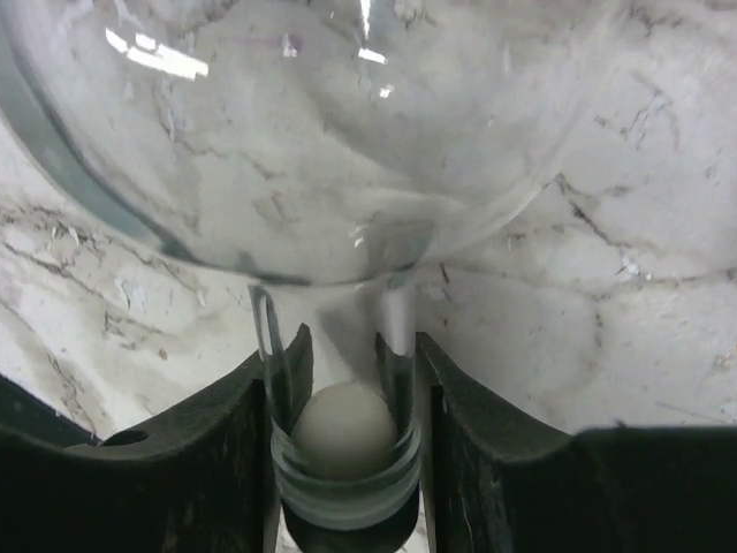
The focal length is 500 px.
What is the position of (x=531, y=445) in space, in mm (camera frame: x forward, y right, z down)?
(68, 22, 23)

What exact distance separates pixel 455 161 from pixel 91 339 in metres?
0.16

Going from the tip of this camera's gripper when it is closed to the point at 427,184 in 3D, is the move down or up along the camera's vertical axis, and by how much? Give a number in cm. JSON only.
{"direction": "up", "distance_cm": 4.4}

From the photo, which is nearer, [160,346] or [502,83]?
[502,83]

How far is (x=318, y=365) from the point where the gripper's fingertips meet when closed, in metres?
0.02

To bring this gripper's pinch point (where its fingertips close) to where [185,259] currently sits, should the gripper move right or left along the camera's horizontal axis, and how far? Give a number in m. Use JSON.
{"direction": "left", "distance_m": 0.058}

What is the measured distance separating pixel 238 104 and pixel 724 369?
0.15 metres

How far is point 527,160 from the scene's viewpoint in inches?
4.77

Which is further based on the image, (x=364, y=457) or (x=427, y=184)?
(x=427, y=184)

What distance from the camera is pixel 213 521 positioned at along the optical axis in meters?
0.08

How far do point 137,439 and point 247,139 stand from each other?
92 millimetres

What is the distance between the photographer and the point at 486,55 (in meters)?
0.12

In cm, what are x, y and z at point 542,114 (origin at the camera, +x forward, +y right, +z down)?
(11.6, 4.1, -3.8)

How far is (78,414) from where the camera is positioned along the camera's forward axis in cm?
22.7

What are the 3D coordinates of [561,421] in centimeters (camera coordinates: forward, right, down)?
(14.6, 5.7, 4.3)

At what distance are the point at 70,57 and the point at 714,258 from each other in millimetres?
184

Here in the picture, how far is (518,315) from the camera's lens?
0.14m

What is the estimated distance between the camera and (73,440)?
23.8 centimetres

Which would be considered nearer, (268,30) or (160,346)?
(268,30)

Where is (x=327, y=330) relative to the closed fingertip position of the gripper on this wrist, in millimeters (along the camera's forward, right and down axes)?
(10, -9, -3)

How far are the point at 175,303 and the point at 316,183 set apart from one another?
2.98 inches

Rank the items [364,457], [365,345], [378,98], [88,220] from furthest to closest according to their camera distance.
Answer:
[88,220], [365,345], [378,98], [364,457]

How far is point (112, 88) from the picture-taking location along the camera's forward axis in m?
0.15

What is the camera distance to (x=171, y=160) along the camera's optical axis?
151 mm

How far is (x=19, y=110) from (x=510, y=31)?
0.16 meters

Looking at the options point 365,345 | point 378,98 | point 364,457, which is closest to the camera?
point 364,457

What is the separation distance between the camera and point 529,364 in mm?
143
